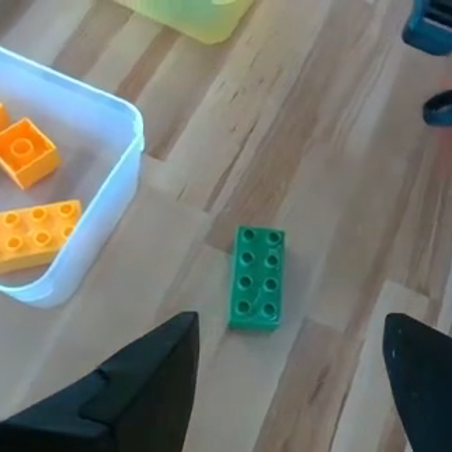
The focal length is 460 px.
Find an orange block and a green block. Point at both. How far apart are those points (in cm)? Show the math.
Orange block: at (23, 149), depth ≈ 29.6 cm
Green block: at (257, 288), depth ≈ 28.3 cm
Gap in the image plane ≈ 17.8 cm
Depth gap = 29.6 - 28.3 = 1.3 cm
Total distance = √(gap in the image plane² + depth gap²) = √(17.8² + 1.3²) = 17.8 cm
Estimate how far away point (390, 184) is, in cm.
34.7
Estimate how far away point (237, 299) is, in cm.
27.9
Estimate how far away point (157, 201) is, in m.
0.316
